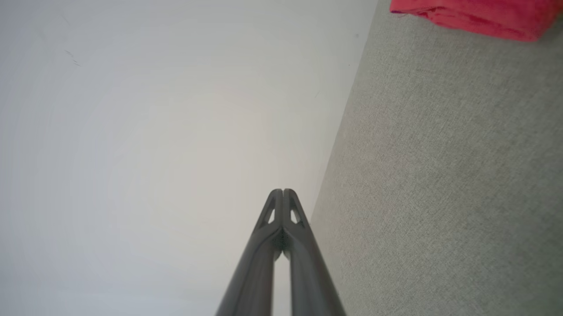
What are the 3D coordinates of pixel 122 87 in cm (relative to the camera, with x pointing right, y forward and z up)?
(-42.4, 56.8, 18.7)

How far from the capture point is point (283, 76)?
56.8 centimetres

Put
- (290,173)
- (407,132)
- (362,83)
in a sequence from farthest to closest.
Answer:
1. (290,173)
2. (362,83)
3. (407,132)

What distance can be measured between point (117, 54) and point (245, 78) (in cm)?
32.2

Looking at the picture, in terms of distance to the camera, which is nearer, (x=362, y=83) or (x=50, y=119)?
(x=362, y=83)

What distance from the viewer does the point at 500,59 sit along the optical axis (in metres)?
0.127

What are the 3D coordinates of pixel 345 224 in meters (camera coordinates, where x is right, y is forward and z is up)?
(0.090, 0.307, -0.096)

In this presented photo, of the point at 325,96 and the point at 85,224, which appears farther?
the point at 85,224

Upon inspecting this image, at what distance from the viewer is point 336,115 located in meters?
0.620

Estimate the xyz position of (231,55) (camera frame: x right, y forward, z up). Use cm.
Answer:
(-12.5, 54.0, 25.5)

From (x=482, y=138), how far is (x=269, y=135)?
54.1 centimetres

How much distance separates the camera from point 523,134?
4.45 inches

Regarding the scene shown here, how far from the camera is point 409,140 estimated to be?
0.203 metres

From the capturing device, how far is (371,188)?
0.254m

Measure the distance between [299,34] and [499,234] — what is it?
1.740 ft

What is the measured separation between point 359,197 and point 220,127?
47.0cm

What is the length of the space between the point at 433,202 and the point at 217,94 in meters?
0.549

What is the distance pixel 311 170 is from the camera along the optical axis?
0.715 meters

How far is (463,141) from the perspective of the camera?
15.0 cm

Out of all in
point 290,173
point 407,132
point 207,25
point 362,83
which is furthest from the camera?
point 290,173

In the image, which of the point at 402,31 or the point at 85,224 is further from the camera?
the point at 85,224

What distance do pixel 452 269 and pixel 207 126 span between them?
608 millimetres

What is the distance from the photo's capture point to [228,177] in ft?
2.346
